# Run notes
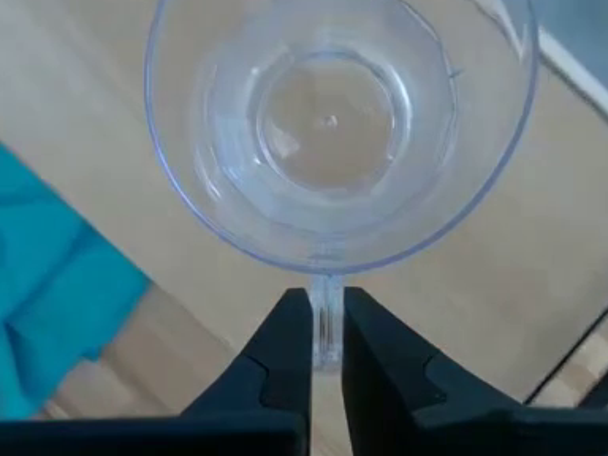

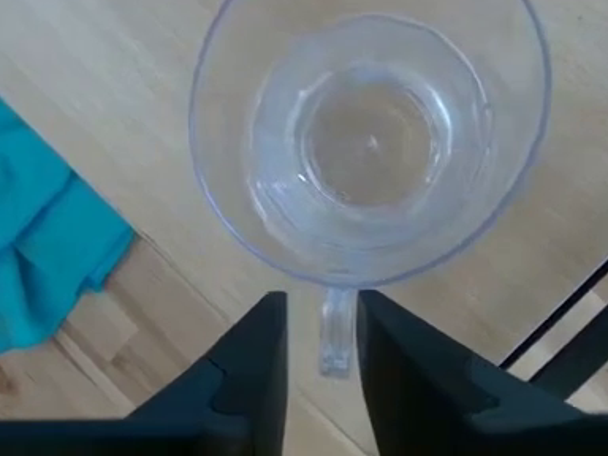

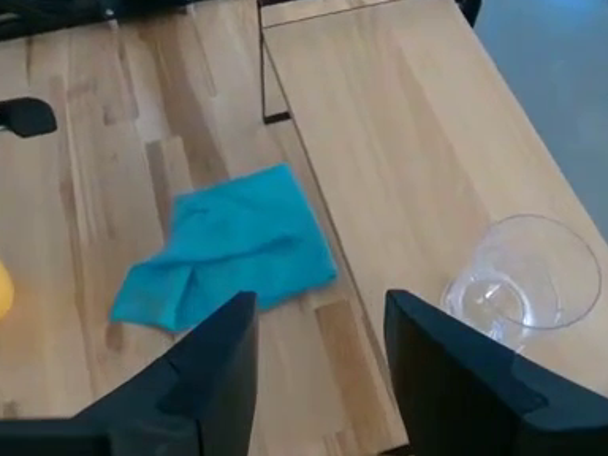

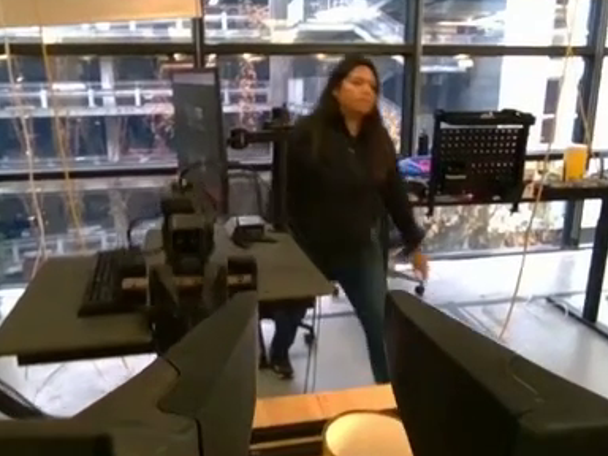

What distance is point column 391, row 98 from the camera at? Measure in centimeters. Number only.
426.2

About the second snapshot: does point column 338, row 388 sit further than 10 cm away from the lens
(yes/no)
yes

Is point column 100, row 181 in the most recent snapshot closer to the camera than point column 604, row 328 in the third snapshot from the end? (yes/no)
no

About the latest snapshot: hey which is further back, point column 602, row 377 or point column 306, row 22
point column 306, row 22

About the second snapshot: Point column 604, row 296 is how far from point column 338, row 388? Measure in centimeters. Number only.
9.3

